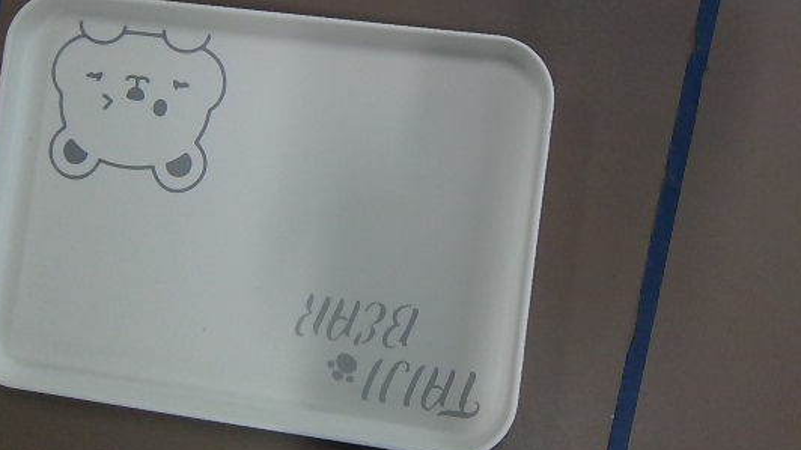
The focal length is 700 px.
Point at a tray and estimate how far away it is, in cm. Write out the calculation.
Location: (262, 220)
Endpoints: (236, 423), (284, 15)
Size in the image = √((284 - 236)² + (423 - 15)²) = 411 px
True size ≈ 22.4 cm
Depth = focal length · true size / size in the image = 700 · 22.4 / 411 = 38.2 cm
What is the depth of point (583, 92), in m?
0.38
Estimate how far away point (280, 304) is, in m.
0.38
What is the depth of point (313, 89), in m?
0.39
